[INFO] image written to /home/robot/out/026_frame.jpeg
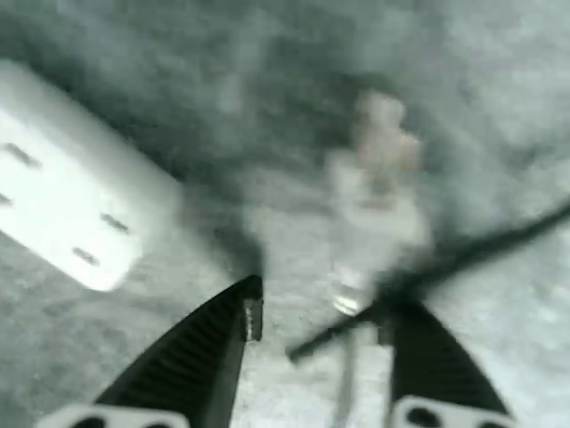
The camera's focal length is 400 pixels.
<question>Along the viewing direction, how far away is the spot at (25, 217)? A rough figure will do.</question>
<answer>10 cm</answer>
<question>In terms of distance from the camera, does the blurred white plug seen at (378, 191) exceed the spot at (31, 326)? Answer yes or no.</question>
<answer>No</answer>
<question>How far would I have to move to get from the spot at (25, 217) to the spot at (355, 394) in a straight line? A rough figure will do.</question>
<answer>10 cm</answer>
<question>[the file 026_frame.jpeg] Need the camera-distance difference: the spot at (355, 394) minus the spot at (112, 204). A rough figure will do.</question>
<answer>3 cm</answer>
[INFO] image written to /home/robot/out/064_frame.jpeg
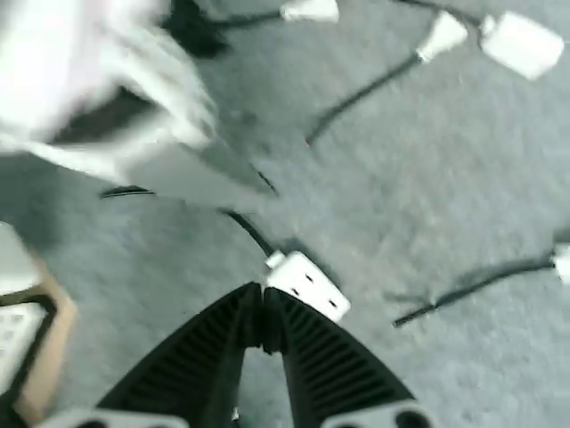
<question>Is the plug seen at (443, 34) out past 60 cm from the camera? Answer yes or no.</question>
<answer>No</answer>
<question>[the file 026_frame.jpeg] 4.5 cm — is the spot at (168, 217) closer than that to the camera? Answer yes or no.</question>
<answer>No</answer>
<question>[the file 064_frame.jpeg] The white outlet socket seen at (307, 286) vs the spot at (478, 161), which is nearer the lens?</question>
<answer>The white outlet socket seen at (307, 286)</answer>
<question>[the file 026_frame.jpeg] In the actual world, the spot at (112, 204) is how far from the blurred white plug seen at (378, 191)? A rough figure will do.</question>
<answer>6 cm</answer>
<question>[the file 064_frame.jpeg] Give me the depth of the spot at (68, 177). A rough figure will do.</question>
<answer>26 cm</answer>
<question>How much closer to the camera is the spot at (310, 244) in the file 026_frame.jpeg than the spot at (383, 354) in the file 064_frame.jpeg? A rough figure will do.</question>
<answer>16 cm</answer>
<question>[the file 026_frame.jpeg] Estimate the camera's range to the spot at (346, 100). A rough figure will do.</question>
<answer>9 cm</answer>
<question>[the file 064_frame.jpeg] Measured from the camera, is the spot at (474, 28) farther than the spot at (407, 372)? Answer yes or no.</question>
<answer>Yes</answer>
